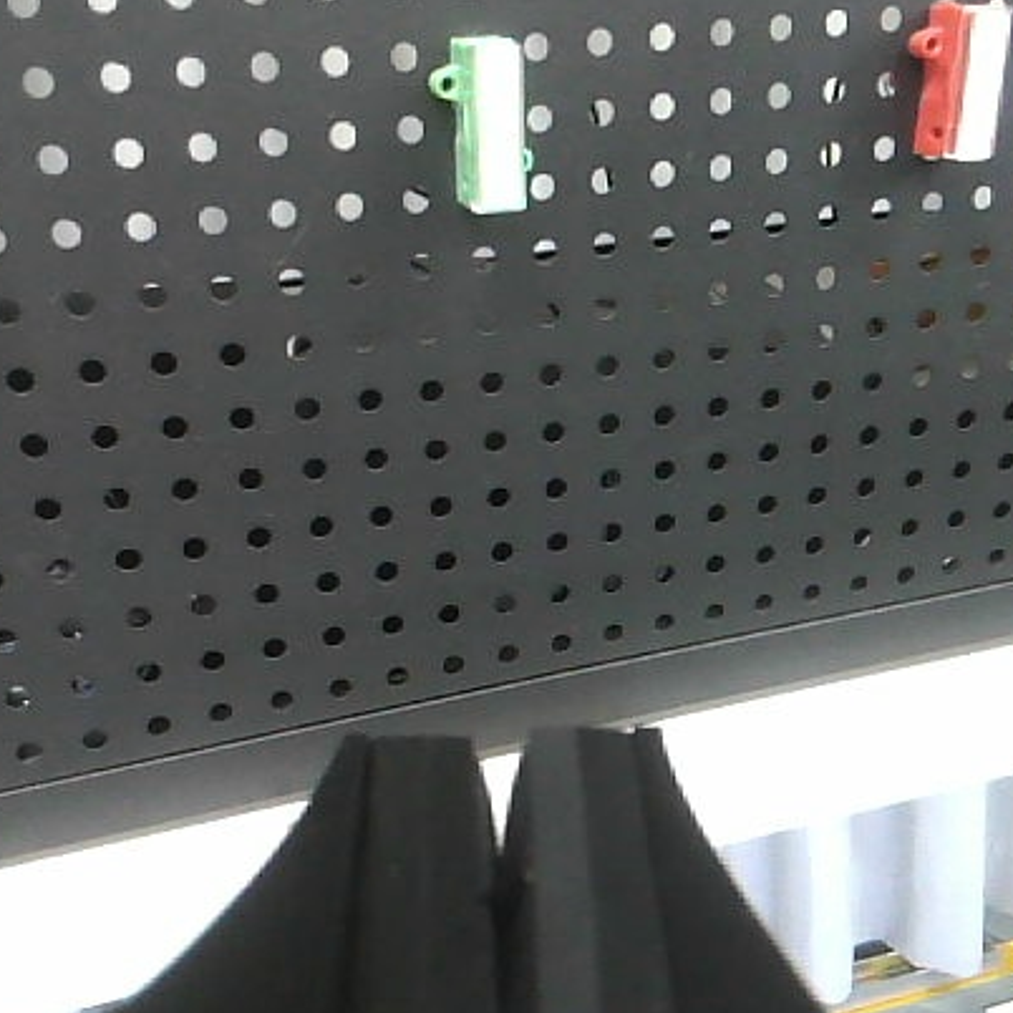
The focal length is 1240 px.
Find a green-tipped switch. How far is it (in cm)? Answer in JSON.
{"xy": [480, 81], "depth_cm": 27.6}
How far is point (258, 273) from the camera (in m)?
0.293
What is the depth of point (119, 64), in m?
0.271
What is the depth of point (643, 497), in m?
0.342
